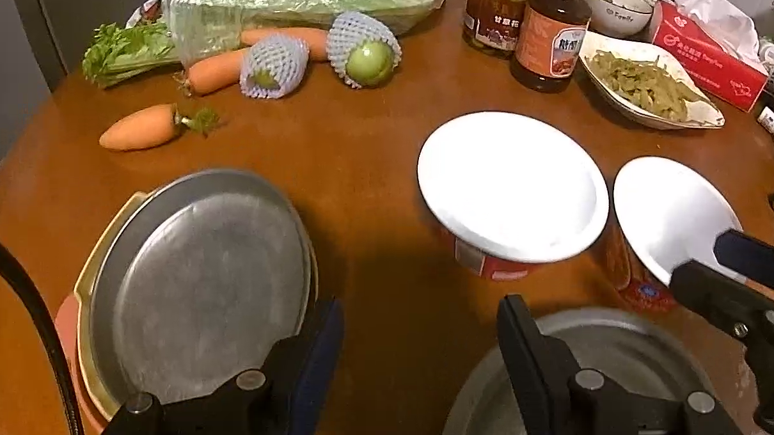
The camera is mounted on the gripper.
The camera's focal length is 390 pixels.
closest to lens, the red tissue box or the white plate at pixel (503,181): white plate
the white plate at pixel (503,181) physical width (cm): 10.8
